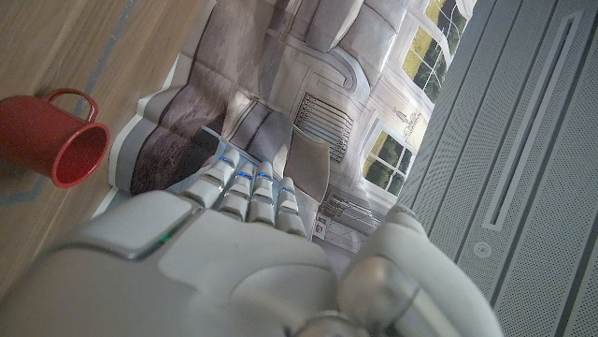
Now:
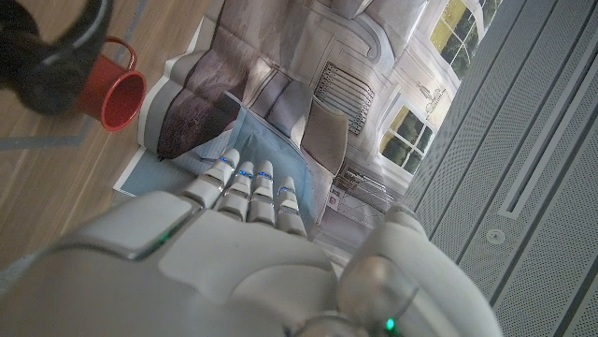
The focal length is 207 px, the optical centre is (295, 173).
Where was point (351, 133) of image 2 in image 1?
[333, 160]
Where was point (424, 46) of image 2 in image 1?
[397, 74]
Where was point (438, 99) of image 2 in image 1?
[415, 122]
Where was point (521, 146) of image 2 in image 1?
[496, 159]
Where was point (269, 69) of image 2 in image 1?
[248, 101]
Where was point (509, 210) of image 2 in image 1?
[492, 222]
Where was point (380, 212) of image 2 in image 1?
[368, 237]
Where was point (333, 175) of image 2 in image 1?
[318, 202]
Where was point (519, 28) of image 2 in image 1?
[482, 51]
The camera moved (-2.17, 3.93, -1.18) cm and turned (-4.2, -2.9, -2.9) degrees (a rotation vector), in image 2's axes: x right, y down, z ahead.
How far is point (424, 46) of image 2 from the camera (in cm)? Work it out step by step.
Match in image 1: (397, 74)
Lens distortion: small, but non-square pixels can throw off triangulation
Depth by eye ≈ 66.5 cm
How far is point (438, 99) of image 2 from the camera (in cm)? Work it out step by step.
Match in image 1: (415, 122)
Lens distortion: small, but non-square pixels can throw off triangulation
Depth by eye ≈ 73.6 cm
